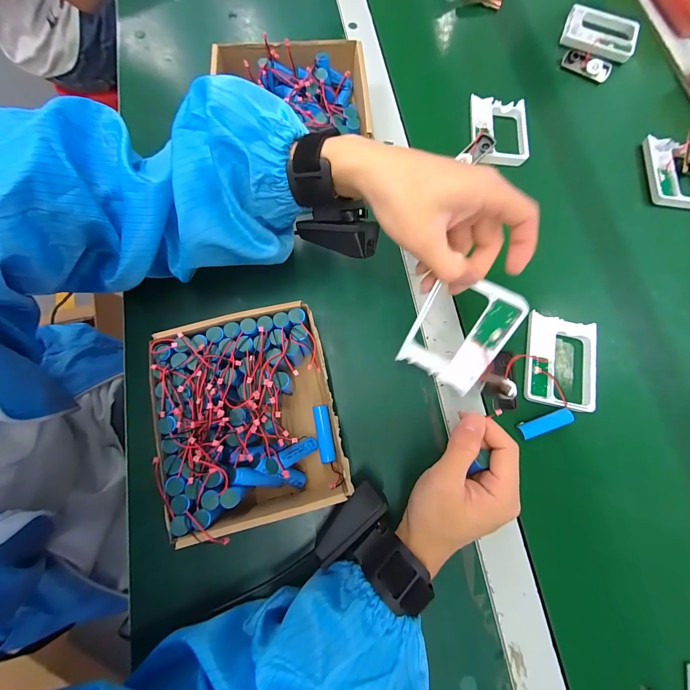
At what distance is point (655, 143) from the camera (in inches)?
15.53

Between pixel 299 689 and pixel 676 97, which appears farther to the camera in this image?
pixel 676 97

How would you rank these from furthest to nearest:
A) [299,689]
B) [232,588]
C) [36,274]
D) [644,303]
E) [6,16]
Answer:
[6,16] > [644,303] > [232,588] > [36,274] > [299,689]

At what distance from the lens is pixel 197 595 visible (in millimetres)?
269

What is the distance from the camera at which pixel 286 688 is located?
7.55 inches

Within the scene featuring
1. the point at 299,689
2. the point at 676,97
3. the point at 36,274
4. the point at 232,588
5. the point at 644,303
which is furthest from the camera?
the point at 676,97

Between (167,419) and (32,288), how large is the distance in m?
0.16

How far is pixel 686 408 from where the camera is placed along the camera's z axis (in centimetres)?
32.0

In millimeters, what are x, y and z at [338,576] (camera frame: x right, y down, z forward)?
(-5, 185, 250)

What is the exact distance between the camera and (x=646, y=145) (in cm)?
39.9

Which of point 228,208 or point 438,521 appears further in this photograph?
point 228,208

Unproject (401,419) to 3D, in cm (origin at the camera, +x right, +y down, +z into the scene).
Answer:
(5.6, 7.4, 30.8)

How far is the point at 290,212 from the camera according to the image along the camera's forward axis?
0.821 ft

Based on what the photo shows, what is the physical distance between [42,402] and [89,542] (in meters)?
0.18

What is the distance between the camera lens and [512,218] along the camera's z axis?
0.675ft

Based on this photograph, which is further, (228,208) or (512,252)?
(228,208)

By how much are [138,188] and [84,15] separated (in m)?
0.71

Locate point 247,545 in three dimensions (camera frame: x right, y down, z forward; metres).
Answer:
(-0.090, 0.186, 0.290)

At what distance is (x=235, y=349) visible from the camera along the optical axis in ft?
0.86

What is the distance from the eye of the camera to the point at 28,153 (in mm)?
193

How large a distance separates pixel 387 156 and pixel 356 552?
28.2cm

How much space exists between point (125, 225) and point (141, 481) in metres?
0.24

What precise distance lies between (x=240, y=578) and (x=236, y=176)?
0.33 m
